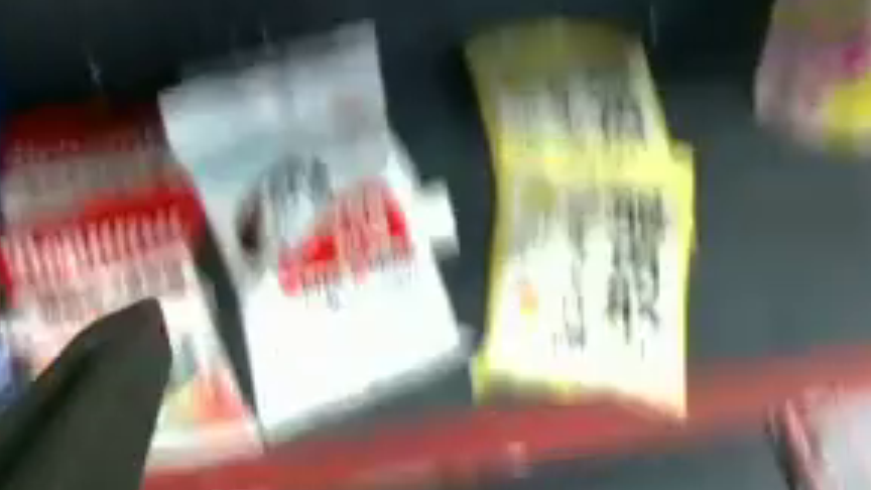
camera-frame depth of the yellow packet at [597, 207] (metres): 0.67
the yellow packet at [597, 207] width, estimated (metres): 0.13
